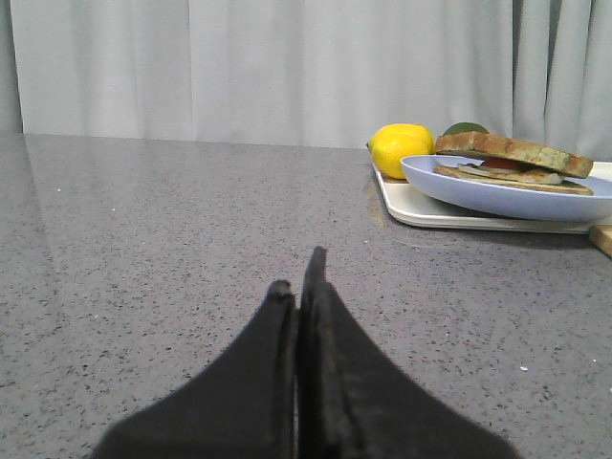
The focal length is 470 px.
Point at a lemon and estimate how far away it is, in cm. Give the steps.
Position in the image: (389, 147)
Opposite edges: (378, 168), (410, 136)
Apparent size = sqrt((410 - 378)^2 + (168 - 136)^2) = 45 px
True size: about 5.8 cm
Distance = focal length * true size / apparent size = 470 * 5.8 / 45 = 60.6 cm
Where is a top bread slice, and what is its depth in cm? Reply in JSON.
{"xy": [479, 145], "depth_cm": 45.5}
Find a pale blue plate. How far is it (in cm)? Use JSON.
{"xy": [507, 201], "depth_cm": 40.1}
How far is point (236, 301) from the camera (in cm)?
31.5
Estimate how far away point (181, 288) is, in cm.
33.0
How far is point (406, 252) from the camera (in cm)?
39.7
